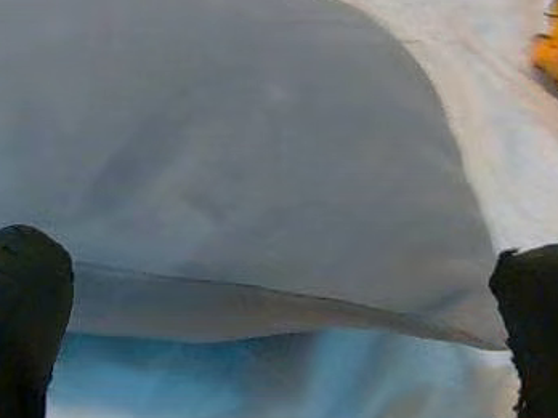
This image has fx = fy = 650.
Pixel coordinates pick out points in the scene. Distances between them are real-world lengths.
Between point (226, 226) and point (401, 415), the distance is 12.6 centimetres.
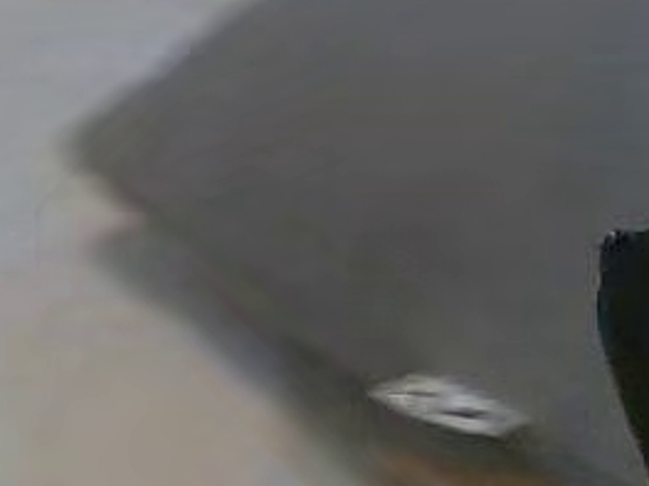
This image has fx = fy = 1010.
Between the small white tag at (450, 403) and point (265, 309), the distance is 7.3 centimetres.
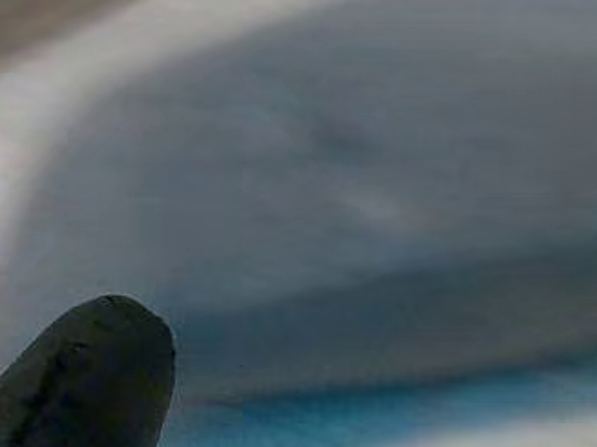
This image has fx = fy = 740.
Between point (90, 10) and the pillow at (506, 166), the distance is 76.7 centimetres.
